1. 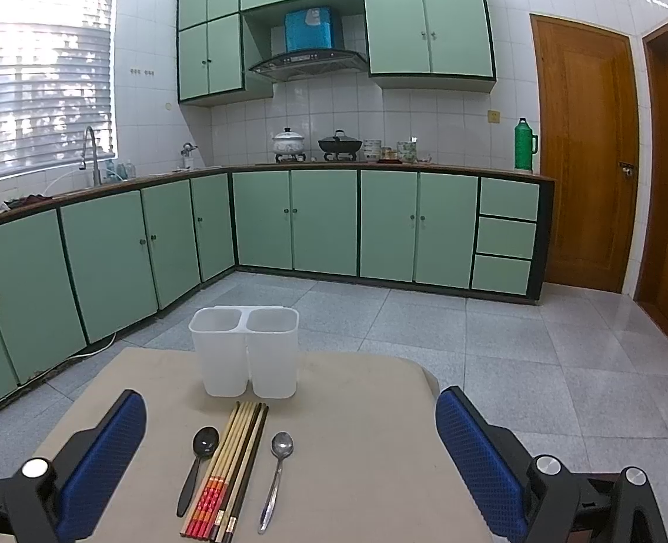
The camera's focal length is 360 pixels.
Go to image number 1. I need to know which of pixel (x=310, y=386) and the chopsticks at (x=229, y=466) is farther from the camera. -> pixel (x=310, y=386)
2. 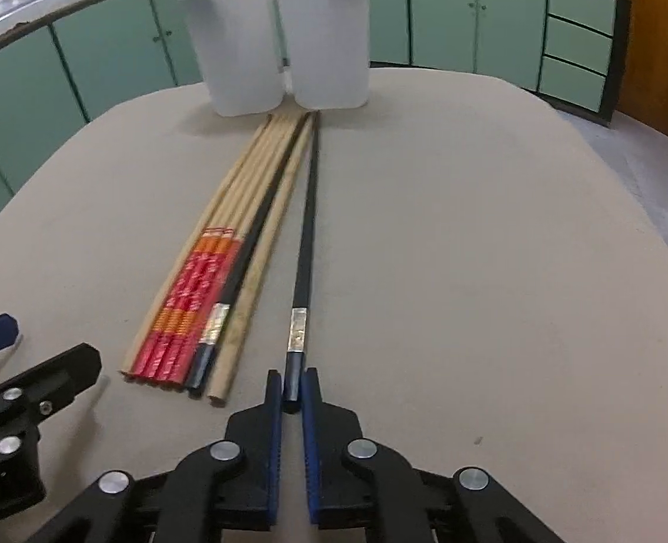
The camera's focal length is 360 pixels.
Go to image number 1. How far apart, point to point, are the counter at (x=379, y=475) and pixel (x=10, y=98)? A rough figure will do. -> 2.3 meters
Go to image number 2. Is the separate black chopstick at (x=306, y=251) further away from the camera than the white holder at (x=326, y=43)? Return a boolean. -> false
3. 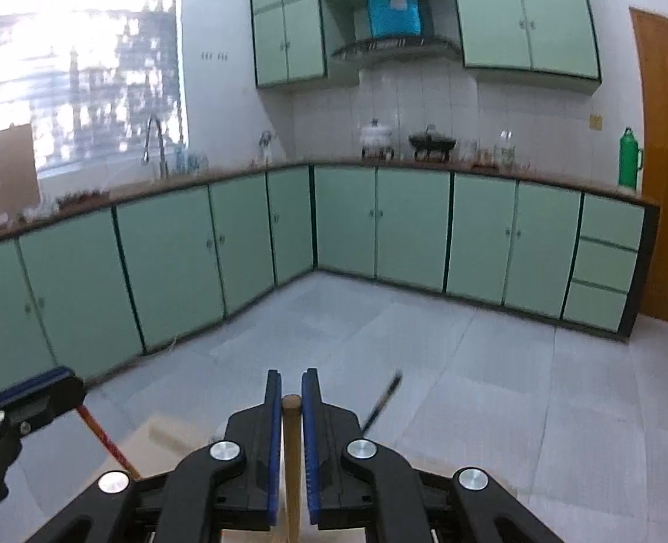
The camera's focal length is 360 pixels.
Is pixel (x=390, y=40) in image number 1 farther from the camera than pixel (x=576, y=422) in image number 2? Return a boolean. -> true
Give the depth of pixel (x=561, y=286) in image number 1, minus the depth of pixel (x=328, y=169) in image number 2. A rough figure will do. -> 2.2 meters
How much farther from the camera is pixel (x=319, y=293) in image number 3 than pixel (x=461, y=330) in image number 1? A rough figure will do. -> 0.5 meters
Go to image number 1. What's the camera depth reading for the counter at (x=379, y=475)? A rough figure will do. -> 0.4 meters
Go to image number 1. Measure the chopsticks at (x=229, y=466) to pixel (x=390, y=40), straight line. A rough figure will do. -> 2.3 meters
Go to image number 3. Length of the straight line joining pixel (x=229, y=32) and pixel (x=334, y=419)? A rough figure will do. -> 2.8 meters
